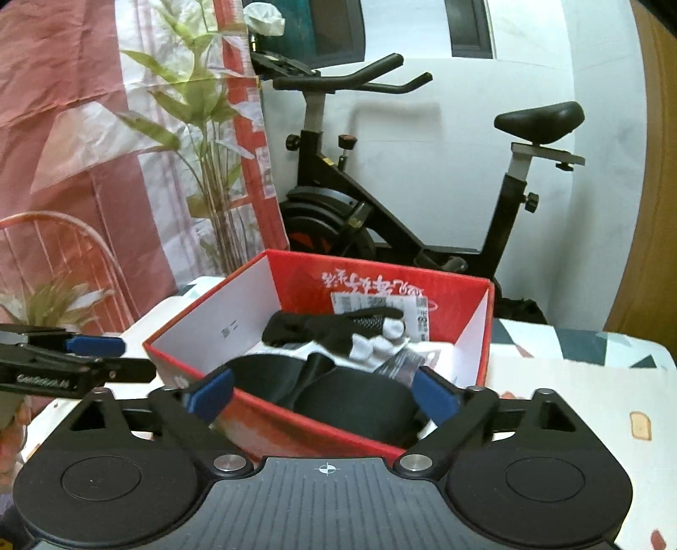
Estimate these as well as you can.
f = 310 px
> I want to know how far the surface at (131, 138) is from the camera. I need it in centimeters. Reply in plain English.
From where the picture was taken, the surface at (131, 138) is about 45.4 centimeters away.
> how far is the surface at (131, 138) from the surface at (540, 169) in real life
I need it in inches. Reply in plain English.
The actual distance between the surface at (540, 169) and the surface at (131, 138) is close to 45.2 inches.
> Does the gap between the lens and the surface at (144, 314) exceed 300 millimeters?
yes
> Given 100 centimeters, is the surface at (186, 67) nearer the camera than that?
yes
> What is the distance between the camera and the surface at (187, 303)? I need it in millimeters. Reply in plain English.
The surface at (187, 303) appears at a camera distance of 593 millimeters.
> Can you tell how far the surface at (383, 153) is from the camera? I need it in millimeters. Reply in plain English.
Relative to the camera, the surface at (383, 153) sits at a depth of 1042 millimeters.
